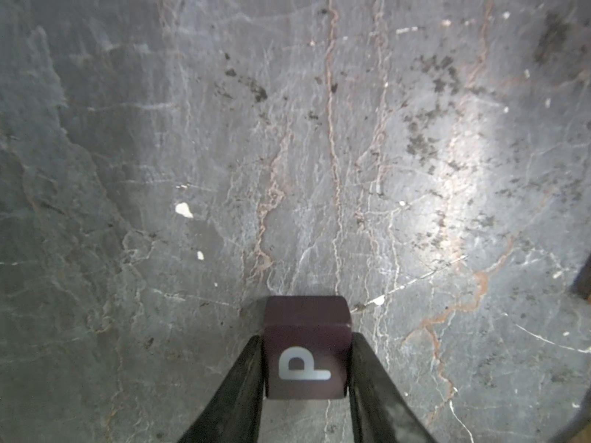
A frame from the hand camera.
Does pixel x=345, y=19 appear deeper in the image than pixel x=368, y=315? Yes or no?

no

Report the depth value at pixel x=105, y=30. (in m) Just the number.

0.072

Please report the distance between the lens and pixel x=503, y=41. (in m) Just the number.

0.070

Estimate depth: pixel x=353, y=148. (in m) Just the number.

0.080

